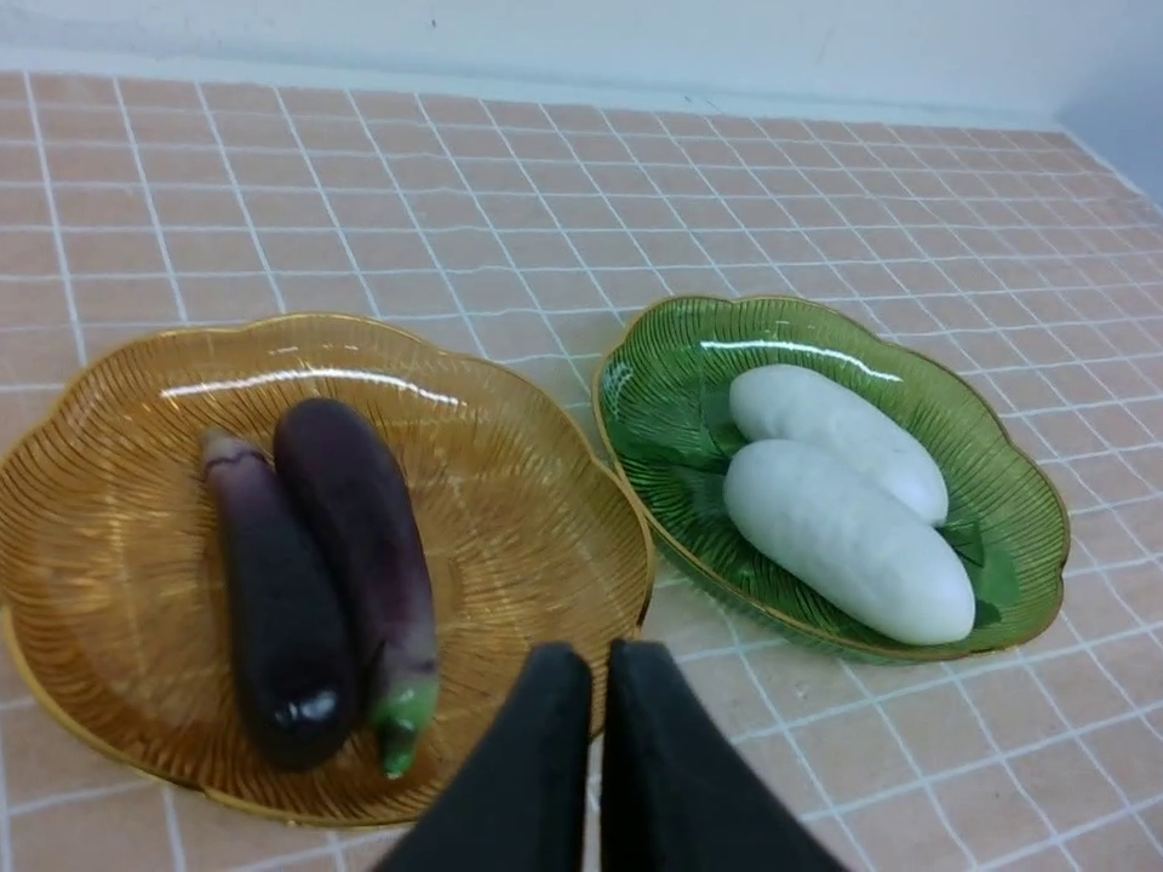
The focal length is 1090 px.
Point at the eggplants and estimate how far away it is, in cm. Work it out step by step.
Pixel: (318, 569)
Opposite edges: (226, 605), (335, 588)
Span in the image = sqrt((335 - 226)^2 + (605 - 588)^2) = 110 px
Actual span: about 3.8 cm
Depth = focal length * actual span / span in the image = 1090 * 3.8 / 110 = 37.7 cm
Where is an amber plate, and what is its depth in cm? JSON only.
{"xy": [101, 508], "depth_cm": 42.9}
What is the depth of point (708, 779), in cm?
8.6
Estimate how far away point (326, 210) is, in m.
0.646
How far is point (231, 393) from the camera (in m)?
0.472
